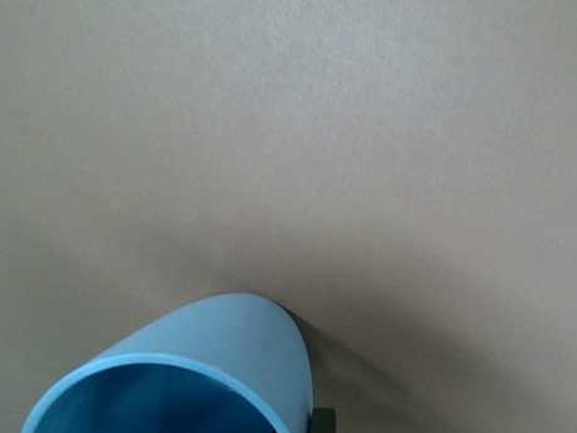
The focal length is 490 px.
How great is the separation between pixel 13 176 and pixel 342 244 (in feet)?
0.46

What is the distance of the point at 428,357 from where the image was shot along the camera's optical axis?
20.7 cm

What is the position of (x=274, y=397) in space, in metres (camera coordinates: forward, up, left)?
(0.132, -0.050, 0.004)

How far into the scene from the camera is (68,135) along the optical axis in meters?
0.21

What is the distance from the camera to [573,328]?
19.7 cm

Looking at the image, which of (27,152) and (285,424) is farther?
(27,152)

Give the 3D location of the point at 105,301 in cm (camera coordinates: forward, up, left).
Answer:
(22.0, -3.7, 8.0)

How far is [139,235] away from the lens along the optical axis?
0.21 metres

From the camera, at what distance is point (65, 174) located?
214mm

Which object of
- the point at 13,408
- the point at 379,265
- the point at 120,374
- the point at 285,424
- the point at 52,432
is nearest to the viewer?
the point at 285,424

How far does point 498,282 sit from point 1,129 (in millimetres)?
215

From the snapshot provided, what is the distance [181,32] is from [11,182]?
9.5 cm

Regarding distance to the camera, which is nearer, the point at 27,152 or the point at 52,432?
the point at 52,432

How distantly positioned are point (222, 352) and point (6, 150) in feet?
0.46

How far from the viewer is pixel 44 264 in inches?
8.69

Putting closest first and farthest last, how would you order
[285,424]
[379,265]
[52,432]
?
[285,424]
[52,432]
[379,265]

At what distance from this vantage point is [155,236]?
0.21 metres

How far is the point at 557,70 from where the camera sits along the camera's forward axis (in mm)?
184

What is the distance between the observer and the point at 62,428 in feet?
0.50

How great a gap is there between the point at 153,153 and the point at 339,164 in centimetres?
7.6

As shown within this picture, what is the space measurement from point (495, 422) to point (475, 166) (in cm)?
11.6

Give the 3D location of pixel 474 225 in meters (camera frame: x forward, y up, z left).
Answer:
(0.196, -0.004, -0.077)

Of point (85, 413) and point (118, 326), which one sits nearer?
point (85, 413)
